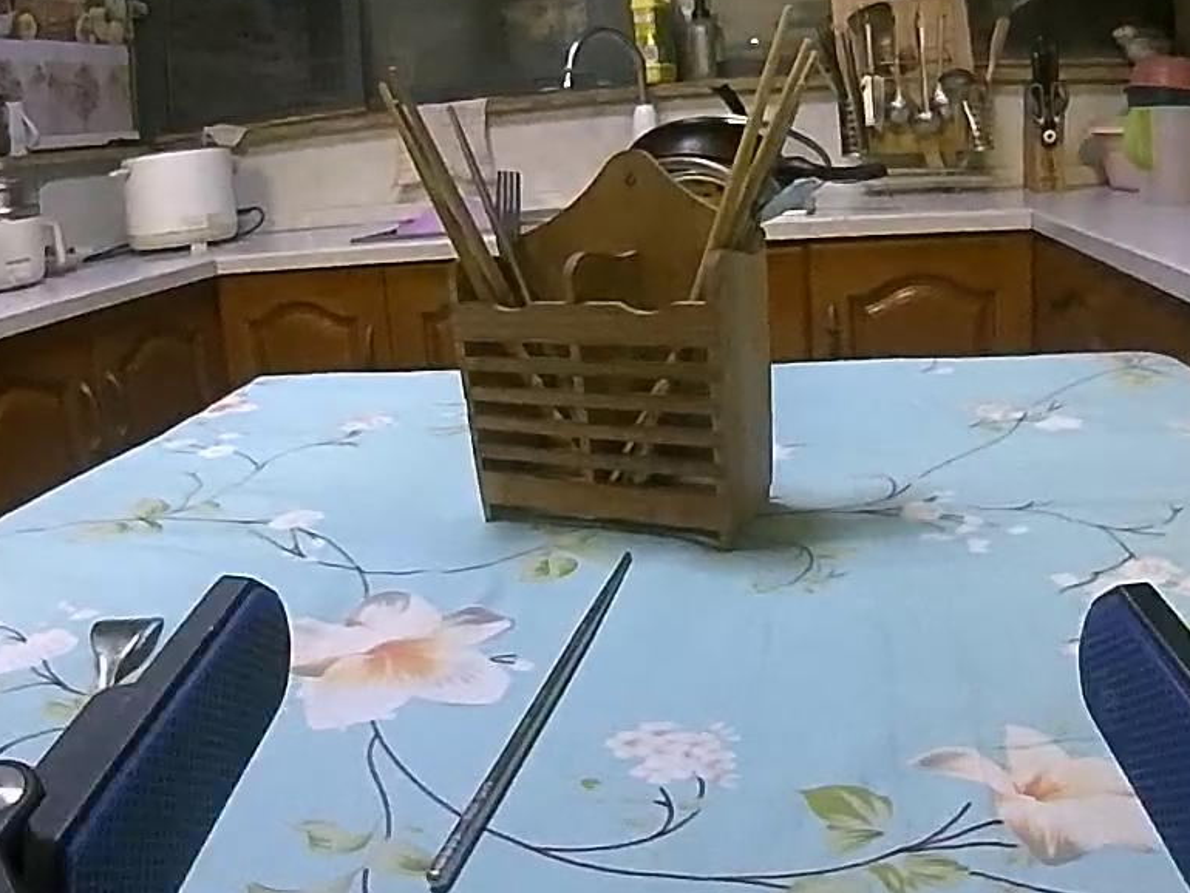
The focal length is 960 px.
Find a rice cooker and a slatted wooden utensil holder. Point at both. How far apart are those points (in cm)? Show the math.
Rice cooker: at (181, 201), depth ≈ 180.0 cm
Slatted wooden utensil holder: at (628, 410), depth ≈ 44.5 cm
Difference across the image ≈ 105.3 cm
Depth difference = 180.0 - 44.5 = 135.5 cm
Total distance = √(difference across the image² + depth difference²) = √(105.3² + 135.5²) = 171.6 cm
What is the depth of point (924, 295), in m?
1.452
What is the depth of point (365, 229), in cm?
187.9
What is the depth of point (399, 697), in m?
0.317
